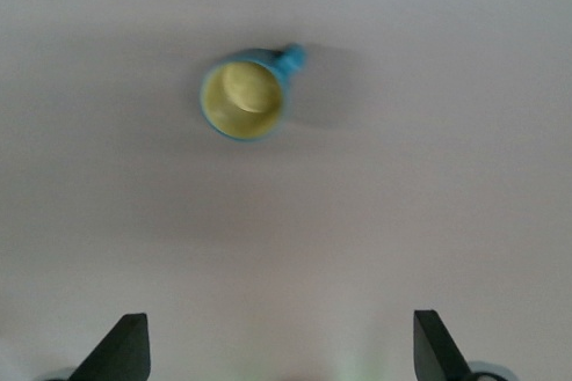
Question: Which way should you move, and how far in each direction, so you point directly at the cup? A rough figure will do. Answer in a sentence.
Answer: The horizontal and vertical correction to target the cup is 6 cm left and 9 cm up.

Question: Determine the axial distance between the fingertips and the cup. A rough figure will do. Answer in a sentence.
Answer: For the fingertips to be even with the cup, the arm must advance 36 cm.

